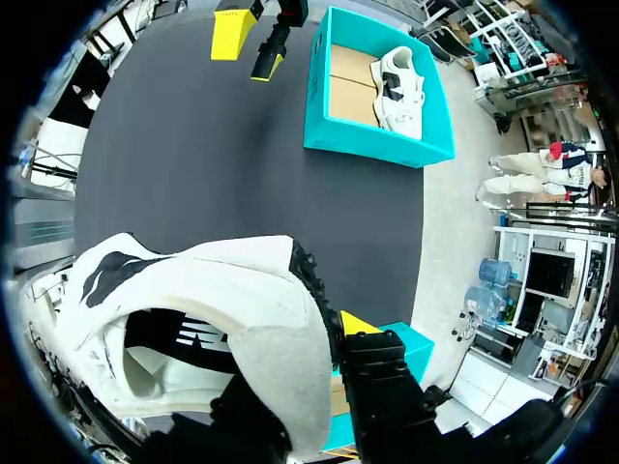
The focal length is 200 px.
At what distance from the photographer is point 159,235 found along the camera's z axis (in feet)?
1.030

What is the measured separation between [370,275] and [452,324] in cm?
201.1

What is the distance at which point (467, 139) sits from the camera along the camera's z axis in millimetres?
1636

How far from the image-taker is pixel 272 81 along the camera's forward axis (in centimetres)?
35.0

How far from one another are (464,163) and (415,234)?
1.802m

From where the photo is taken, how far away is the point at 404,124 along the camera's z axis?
1.270 ft

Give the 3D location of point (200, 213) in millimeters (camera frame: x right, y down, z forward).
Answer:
(-241, -48, 341)

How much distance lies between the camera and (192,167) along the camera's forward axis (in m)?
0.325

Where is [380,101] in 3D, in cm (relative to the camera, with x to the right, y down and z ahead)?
(13.5, -33.3, 40.0)

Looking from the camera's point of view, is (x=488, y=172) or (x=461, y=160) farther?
(x=488, y=172)

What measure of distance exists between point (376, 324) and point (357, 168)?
38.6 centimetres

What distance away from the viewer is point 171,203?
1.044 feet

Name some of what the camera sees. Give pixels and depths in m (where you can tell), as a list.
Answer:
- table [243,164]: 0.357 m
- white shoe [193,319]

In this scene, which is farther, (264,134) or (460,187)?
(460,187)

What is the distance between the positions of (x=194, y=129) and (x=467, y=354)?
333.6cm

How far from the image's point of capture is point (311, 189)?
1.324 ft

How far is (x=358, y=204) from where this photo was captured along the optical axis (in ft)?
1.435

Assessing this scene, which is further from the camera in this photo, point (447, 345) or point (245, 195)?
point (447, 345)
